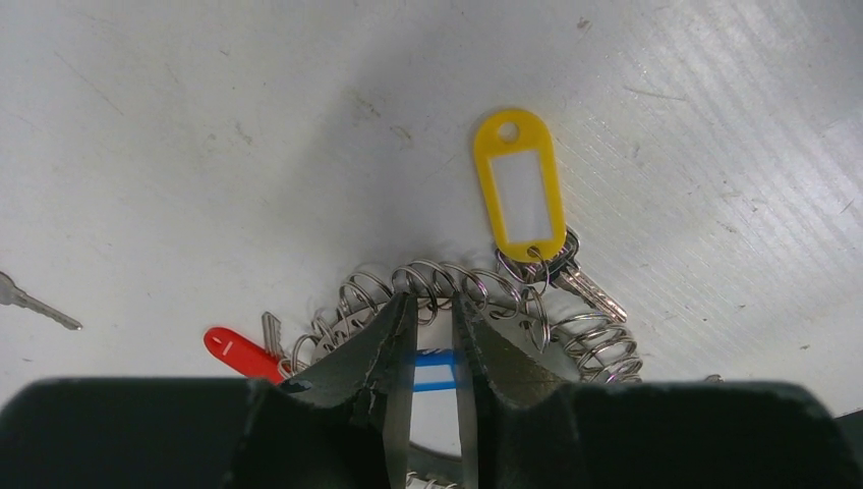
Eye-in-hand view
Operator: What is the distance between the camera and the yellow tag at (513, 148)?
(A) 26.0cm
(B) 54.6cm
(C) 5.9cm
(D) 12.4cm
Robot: D
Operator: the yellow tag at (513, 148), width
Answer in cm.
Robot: 2.2cm
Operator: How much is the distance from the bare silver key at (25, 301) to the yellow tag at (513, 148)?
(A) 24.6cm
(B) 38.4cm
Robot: A
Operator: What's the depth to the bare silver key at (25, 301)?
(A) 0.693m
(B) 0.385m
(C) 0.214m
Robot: C
